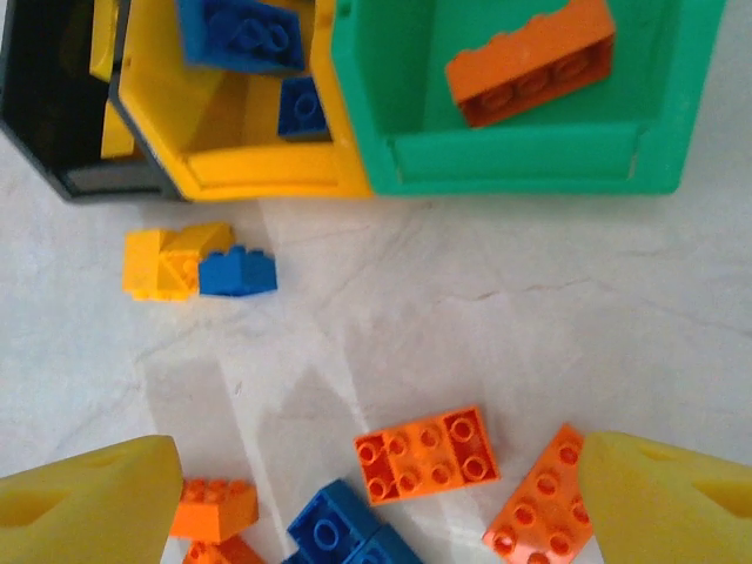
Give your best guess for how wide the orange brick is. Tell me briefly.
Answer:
3.2 centimeters
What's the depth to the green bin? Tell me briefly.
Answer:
Estimated at 17.5 centimeters.
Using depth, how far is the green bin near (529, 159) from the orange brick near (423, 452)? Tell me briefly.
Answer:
Around 13.2 centimeters, point to point.
